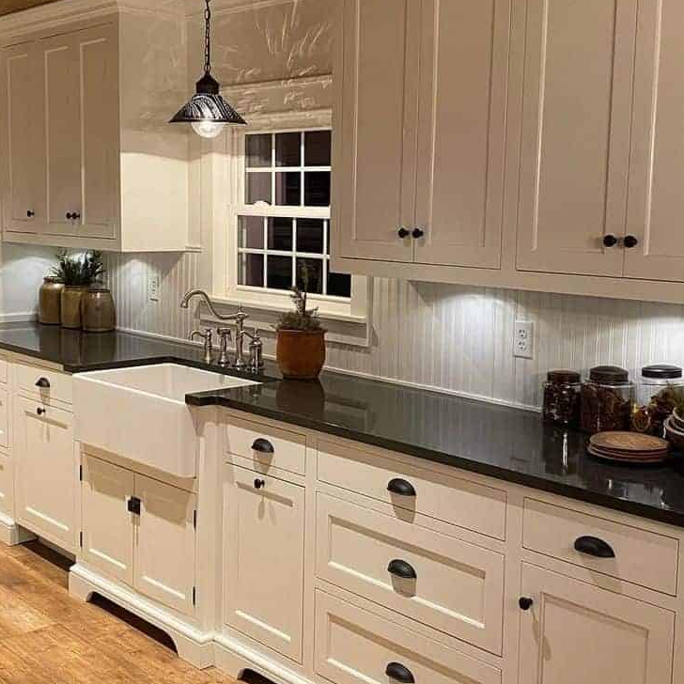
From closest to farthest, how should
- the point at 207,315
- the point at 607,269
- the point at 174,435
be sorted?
the point at 607,269 → the point at 174,435 → the point at 207,315

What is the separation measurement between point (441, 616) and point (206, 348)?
1.77 metres

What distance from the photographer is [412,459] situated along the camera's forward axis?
9.18 ft

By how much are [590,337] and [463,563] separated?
2.64 feet

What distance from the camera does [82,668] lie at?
11.7ft

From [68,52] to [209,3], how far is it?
736 mm

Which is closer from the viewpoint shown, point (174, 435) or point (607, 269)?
point (607, 269)

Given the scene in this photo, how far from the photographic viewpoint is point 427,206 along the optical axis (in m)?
3.10

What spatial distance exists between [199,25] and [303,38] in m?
0.71

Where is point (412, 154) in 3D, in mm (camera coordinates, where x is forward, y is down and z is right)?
(3129, -561, 212)

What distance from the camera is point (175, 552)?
3.64 m

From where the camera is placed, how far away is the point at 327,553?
3095 millimetres

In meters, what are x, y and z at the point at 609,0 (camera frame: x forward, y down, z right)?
(2.58, -0.85, 0.66)

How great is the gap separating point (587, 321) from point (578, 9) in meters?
0.90

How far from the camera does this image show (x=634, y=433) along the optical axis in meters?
2.69

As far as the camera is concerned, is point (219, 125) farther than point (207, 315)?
No

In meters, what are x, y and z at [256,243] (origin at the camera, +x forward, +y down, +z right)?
(4.41, -0.41, -0.36)

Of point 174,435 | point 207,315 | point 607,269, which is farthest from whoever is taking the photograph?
point 207,315

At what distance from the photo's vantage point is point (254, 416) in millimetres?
3304

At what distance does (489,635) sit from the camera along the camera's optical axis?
265cm

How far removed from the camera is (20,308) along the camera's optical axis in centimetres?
545

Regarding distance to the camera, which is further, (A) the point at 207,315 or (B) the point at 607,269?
(A) the point at 207,315

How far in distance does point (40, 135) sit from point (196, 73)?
90 centimetres
